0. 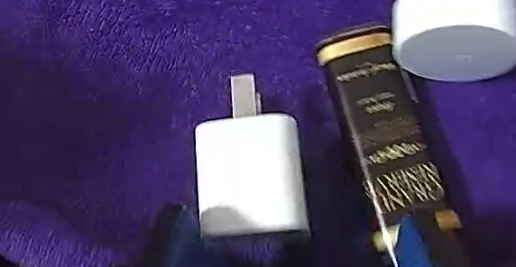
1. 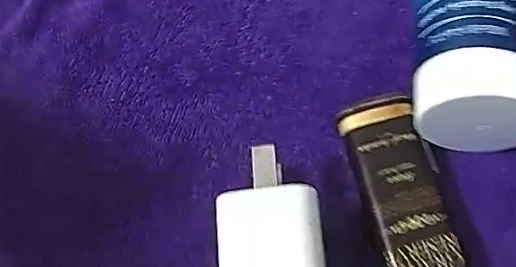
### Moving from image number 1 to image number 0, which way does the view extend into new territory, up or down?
Down

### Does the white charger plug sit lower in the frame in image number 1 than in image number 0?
Yes

